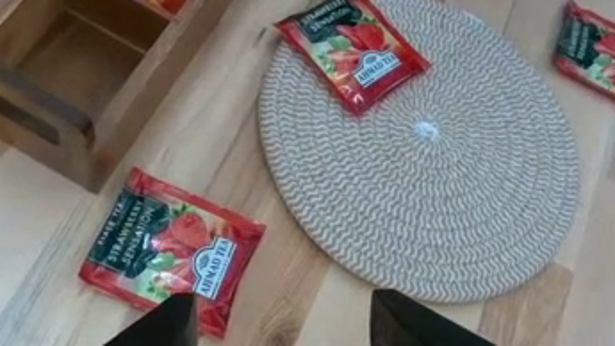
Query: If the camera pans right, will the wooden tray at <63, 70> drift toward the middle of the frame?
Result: No.
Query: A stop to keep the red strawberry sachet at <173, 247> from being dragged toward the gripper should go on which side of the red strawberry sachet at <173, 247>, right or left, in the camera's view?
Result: Right.
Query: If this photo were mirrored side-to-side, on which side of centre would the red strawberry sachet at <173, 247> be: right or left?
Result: Right.
